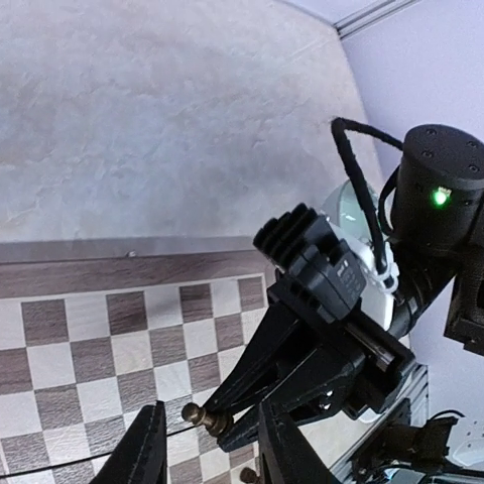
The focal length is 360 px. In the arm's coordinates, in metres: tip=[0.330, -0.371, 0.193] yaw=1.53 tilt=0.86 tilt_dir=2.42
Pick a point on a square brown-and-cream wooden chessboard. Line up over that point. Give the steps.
Square brown-and-cream wooden chessboard: at (64, 347)
Where the gripper would land: (70, 353)
Error right in the image: about -0.005 m
Error up in the image: about 0.005 m
Image right, in the arm's axes = (cos(yaw), sin(yaw)) = (cos(1.53), sin(1.53)) = (0.041, 0.999)
Image up, in the arm's axes = (-sin(yaw), cos(yaw)) = (-0.999, 0.041)
Move = error right * image right + error up * image up = -0.005 * (0.041, 0.999) + 0.005 * (-0.999, 0.041) = (-0.005, -0.005) m
Goal = tip + move = (0.330, -0.371) + (-0.005, -0.005) = (0.325, -0.376) m
Distance to move = sqrt((-0.005)^2 + (-0.005)^2) = 0.007 m
Lined up before the move (within 0.02 m)? 0.007 < 0.02, so yes
